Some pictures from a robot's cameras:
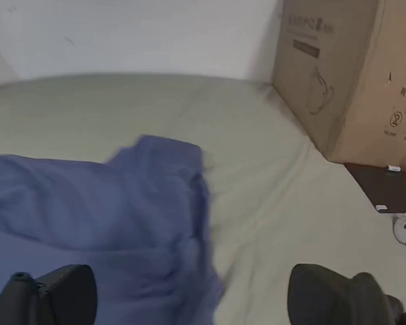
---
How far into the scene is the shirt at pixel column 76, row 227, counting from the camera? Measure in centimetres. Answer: roughly 27.9 centimeters
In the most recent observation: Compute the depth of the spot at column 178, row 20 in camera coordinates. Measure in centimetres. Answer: roughly 82.2 centimeters
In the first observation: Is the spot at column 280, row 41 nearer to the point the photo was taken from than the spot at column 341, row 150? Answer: no
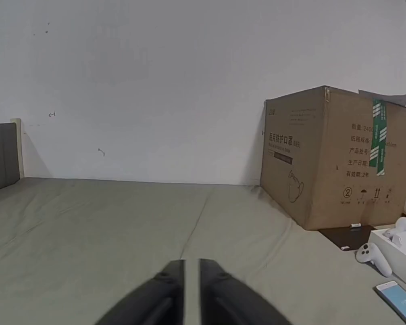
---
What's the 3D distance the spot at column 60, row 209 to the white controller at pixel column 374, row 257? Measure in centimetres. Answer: roughly 105.1 centimeters
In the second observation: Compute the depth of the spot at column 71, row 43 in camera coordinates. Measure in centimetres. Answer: roughly 110.2 centimeters
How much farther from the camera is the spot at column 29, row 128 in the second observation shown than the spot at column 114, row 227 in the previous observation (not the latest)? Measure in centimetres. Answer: 87.1 centimeters
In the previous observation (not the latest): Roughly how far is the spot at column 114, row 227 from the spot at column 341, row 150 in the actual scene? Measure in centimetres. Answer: roughly 49.2 centimeters
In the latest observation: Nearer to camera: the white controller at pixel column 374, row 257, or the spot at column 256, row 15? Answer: the white controller at pixel column 374, row 257
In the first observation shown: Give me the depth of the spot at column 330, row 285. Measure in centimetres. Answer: roughly 6.9 centimeters
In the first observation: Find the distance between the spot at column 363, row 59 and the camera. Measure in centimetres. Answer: roughly 35.4 centimeters
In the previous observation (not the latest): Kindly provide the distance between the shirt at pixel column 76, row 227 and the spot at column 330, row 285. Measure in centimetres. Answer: roughly 31.0 centimeters
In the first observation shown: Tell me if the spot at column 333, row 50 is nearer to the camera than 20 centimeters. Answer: no
